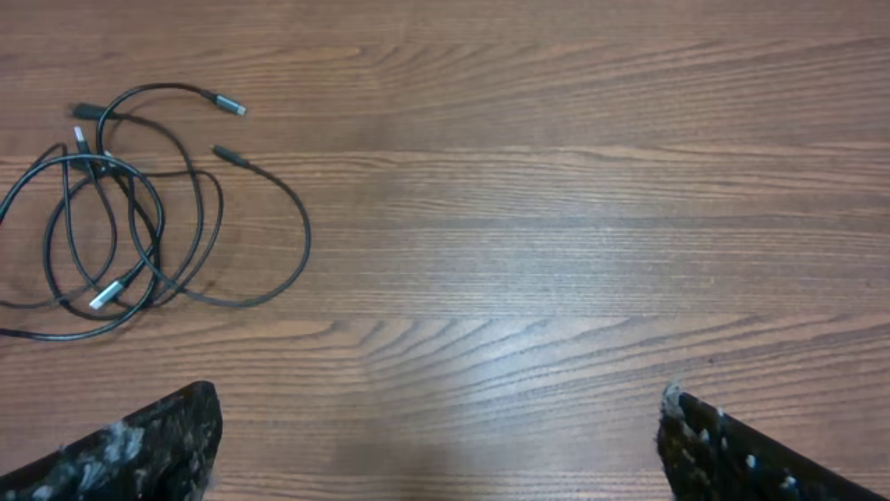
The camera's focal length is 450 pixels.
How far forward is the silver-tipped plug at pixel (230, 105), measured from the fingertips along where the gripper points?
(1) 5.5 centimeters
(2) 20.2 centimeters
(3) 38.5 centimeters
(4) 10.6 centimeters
(3)
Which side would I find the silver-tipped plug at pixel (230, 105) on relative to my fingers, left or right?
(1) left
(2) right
(1)
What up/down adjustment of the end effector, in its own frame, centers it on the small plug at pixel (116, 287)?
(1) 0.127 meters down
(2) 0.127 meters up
(1)
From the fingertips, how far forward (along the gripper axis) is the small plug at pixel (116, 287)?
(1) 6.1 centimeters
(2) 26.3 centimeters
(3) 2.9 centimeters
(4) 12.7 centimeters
(2)
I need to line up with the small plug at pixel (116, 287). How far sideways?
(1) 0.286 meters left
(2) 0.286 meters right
(1)
